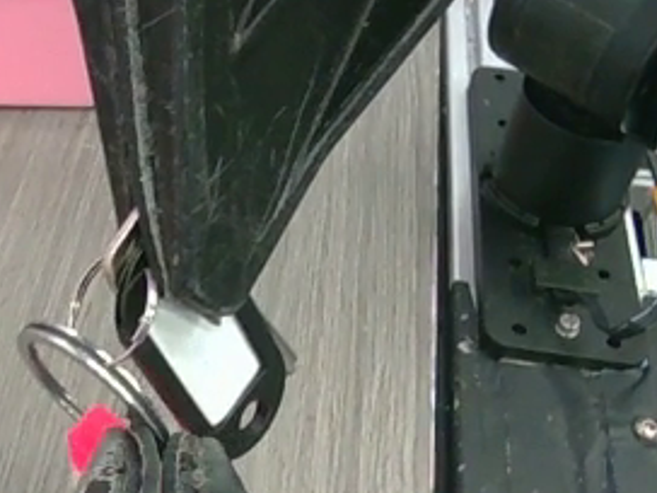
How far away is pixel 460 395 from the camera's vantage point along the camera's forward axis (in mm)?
398

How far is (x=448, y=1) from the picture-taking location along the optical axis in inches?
5.52

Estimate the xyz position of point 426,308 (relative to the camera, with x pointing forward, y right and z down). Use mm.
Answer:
(432, 42, 28)

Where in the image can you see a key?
(208, 373)

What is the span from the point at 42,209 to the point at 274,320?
125 mm

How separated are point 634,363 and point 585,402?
1.15 inches

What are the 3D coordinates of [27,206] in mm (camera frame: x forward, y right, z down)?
(440, -143, -19)

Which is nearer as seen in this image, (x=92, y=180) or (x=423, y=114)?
(x=92, y=180)

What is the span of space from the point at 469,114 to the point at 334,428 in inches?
8.47

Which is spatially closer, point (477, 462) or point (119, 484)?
point (119, 484)

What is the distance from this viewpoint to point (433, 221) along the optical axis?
47.2 cm

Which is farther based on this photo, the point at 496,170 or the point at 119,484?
the point at 496,170

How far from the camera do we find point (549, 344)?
16.40 inches

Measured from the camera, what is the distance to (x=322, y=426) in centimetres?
37.8

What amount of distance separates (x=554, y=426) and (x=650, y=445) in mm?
37

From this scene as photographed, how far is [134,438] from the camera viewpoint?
0.434 ft

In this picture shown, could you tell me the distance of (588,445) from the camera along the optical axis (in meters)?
0.390

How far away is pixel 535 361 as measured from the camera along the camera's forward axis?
0.417m
